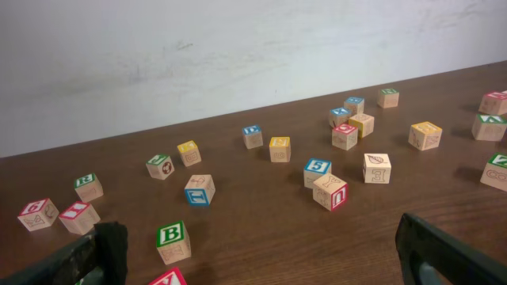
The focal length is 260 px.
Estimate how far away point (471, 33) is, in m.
0.62
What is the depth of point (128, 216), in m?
0.36
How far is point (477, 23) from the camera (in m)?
0.61
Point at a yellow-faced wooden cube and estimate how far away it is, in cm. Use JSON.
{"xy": [280, 142], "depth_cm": 41.9}
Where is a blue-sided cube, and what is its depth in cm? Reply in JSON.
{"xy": [318, 167], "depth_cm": 35.0}
